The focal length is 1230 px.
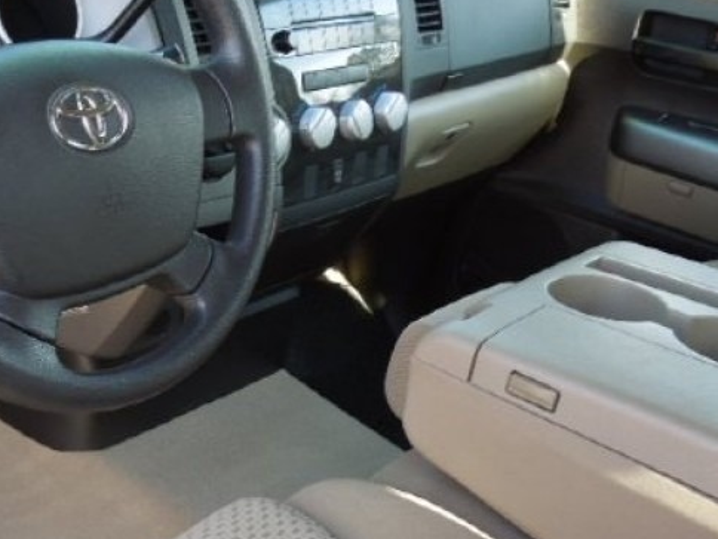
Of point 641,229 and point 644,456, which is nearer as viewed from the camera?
point 644,456

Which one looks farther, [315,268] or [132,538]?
[315,268]

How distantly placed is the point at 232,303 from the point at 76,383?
233mm

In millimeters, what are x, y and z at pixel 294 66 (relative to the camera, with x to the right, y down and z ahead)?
(-103, -317, 1960)

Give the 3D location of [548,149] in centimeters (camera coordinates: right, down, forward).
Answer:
(41, -26, 280)

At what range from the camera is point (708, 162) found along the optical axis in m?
2.48

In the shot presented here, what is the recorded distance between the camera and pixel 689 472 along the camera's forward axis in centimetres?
124

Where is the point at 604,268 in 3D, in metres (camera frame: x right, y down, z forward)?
(0.32, 0.00, 1.69)

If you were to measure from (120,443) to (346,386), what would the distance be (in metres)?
0.54

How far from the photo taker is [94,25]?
1.69m

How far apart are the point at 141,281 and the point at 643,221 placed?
1555 mm

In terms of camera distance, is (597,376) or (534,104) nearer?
(597,376)

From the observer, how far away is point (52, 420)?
2.18 meters

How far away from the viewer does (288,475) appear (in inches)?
91.6

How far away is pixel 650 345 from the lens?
1.44 metres

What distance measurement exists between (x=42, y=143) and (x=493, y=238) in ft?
5.91

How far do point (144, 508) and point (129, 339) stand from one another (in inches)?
18.3

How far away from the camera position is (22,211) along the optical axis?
113 centimetres

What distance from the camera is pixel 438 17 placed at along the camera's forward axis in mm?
2305

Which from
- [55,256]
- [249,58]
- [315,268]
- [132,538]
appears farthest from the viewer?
[315,268]

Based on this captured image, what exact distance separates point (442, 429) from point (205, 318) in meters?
0.32

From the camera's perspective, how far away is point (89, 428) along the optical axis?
2.21 meters

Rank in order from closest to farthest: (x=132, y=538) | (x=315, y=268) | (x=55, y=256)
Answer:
(x=55, y=256), (x=132, y=538), (x=315, y=268)
